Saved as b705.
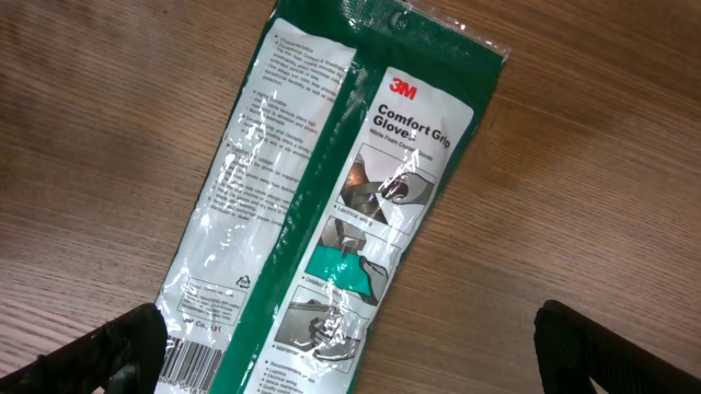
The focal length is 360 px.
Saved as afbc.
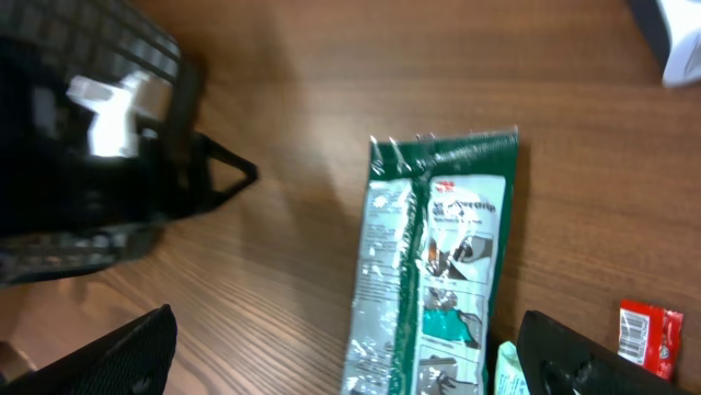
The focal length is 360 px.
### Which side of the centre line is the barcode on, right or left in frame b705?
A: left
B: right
A: left

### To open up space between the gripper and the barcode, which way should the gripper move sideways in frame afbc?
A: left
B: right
A: left

